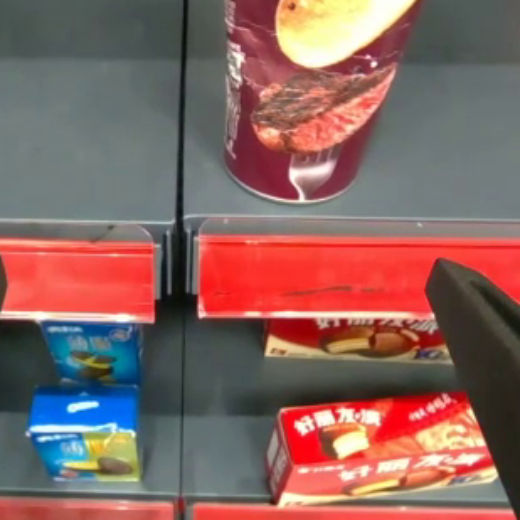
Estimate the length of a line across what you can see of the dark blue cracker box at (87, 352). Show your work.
Actual size: about 9.7 cm
Opposite edges: (50, 352), (139, 354)
Size in the image = sqrt((139 - 50)^2 + (354 - 352)^2) = 89 px
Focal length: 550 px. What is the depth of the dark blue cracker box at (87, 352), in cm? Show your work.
Distance = focal length * actual size / size in the image = 550 * 9.7 / 89 = 59.9 cm
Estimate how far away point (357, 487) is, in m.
0.534
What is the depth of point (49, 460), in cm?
52.9
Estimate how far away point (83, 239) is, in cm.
26.0
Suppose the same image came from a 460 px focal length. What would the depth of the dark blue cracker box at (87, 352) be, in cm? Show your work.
Distance = focal length * actual size / size in the image = 460 * 9.7 / 89 = 50.1 cm
